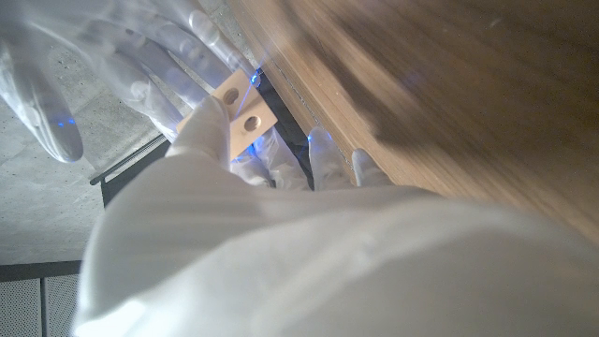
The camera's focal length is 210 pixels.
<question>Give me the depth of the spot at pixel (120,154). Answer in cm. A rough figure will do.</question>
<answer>Approximately 87 cm.</answer>
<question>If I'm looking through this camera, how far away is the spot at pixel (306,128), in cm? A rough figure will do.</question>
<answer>Its depth is about 58 cm.</answer>
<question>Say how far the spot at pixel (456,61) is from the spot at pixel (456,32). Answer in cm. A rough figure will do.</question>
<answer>1 cm or so.</answer>
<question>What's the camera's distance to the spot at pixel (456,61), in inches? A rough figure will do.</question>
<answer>Roughly 3 in.</answer>
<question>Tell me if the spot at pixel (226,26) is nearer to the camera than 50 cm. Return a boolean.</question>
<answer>false</answer>
